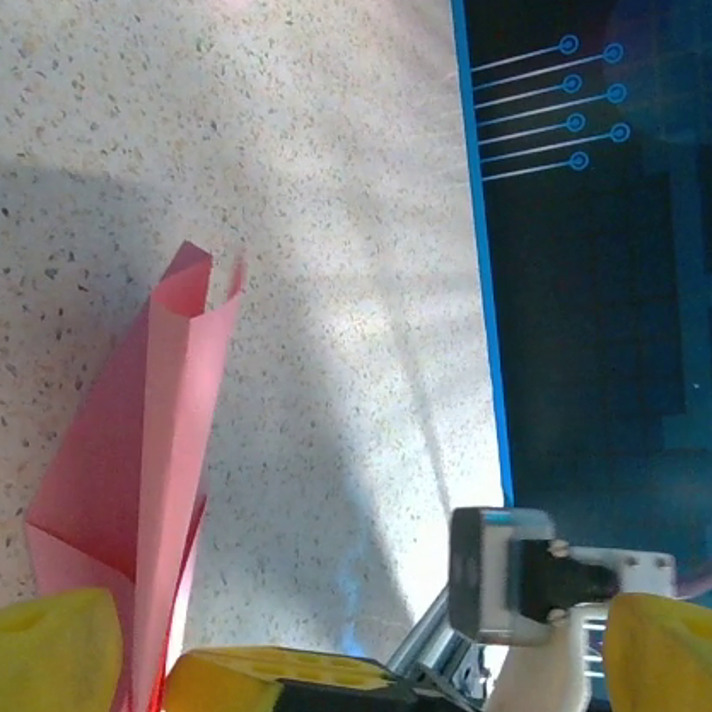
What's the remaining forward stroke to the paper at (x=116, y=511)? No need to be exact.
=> 4 in
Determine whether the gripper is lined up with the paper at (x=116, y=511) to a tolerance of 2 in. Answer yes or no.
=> no
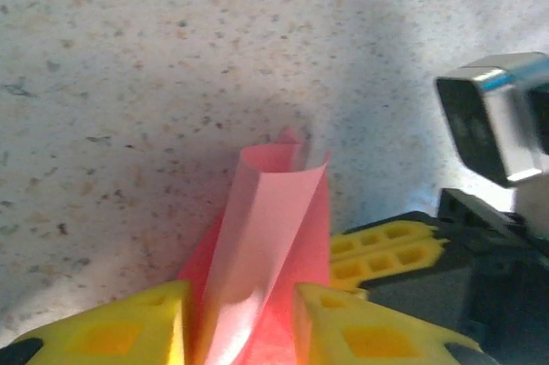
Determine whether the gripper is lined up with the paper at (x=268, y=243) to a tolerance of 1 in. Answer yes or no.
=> yes
